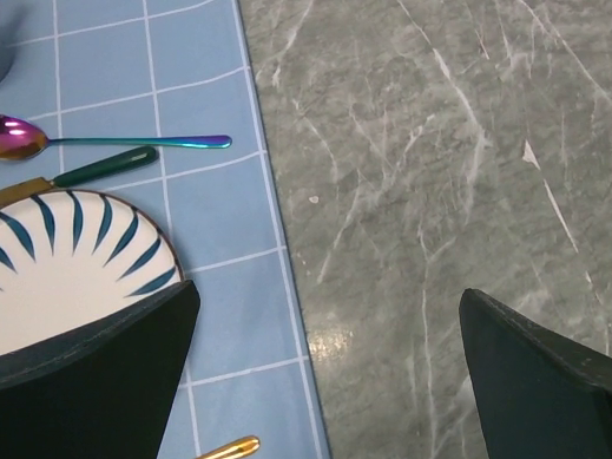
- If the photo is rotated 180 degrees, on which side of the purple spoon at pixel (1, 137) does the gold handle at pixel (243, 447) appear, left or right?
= left
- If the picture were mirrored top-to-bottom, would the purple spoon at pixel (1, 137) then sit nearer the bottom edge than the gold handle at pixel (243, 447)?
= yes
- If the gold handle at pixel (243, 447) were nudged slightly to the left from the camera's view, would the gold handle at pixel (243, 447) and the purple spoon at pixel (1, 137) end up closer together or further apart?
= closer together
